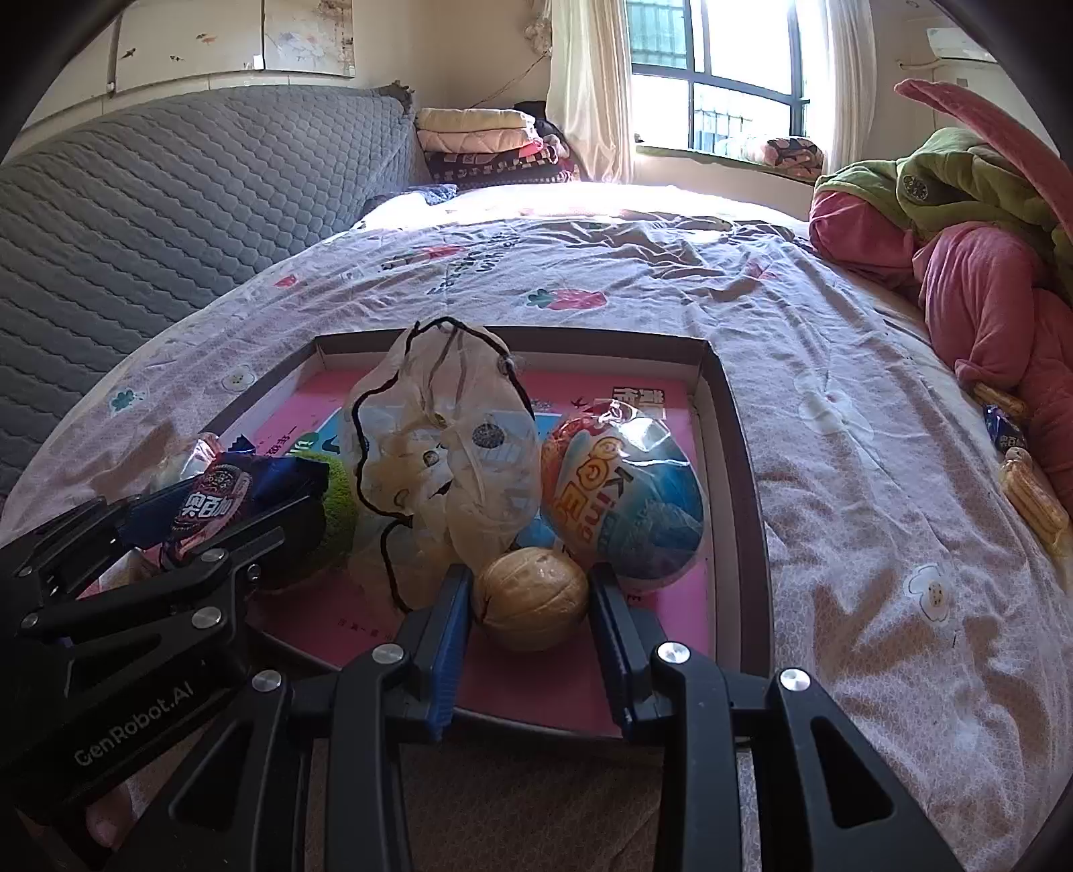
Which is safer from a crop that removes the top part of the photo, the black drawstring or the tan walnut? the tan walnut
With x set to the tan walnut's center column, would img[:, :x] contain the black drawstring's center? yes
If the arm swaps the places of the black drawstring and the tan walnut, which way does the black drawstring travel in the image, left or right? right
